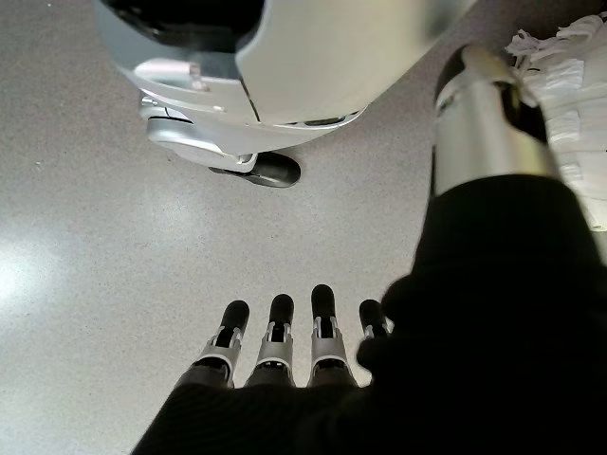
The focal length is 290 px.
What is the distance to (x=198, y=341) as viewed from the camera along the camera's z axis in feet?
2.14

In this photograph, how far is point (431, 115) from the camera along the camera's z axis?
0.61 metres

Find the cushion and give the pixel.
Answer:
[569, 105]

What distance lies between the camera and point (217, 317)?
64.4 centimetres

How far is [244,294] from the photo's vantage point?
640 mm

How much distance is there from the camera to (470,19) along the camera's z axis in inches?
23.49

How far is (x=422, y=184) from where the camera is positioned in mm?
627

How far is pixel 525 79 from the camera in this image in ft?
1.74
